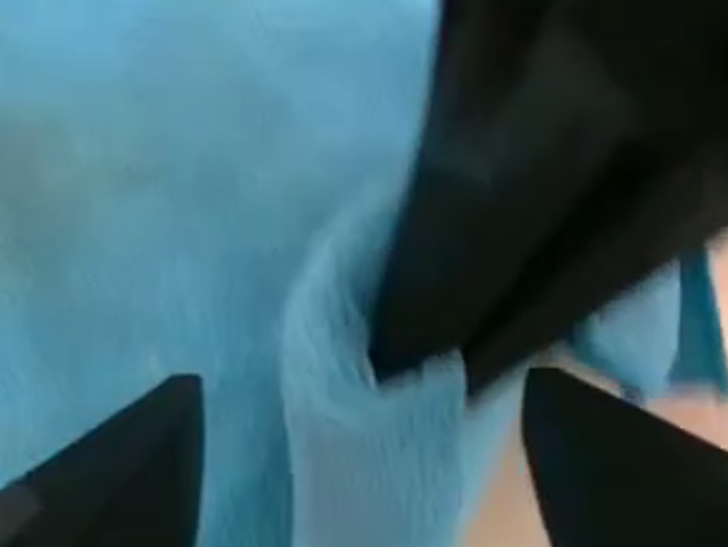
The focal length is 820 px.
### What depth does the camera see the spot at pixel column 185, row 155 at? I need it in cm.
roughly 18.7 centimetres

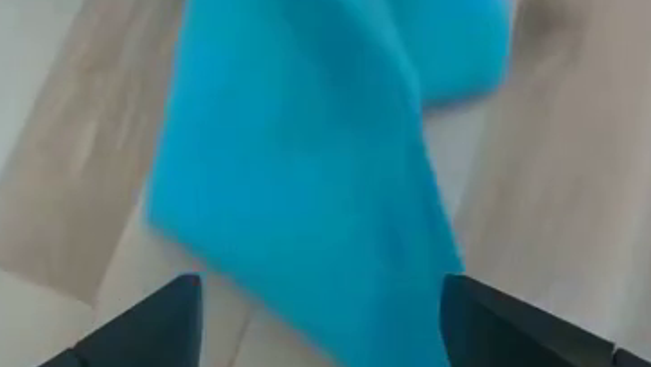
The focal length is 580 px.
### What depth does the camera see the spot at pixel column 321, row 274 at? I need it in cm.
roughly 15.7 centimetres

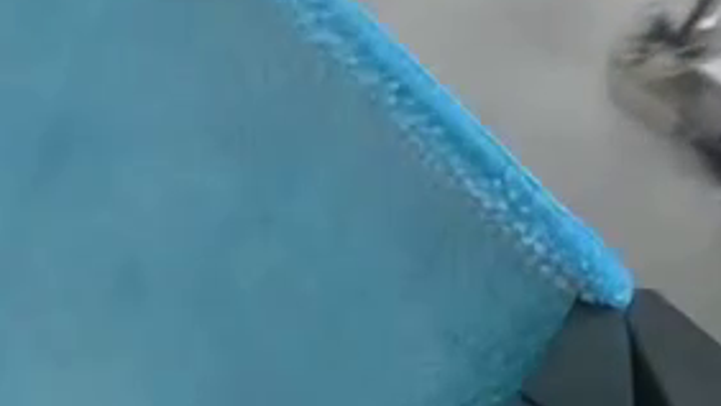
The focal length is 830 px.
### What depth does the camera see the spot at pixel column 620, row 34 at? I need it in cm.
roughly 303.4 centimetres

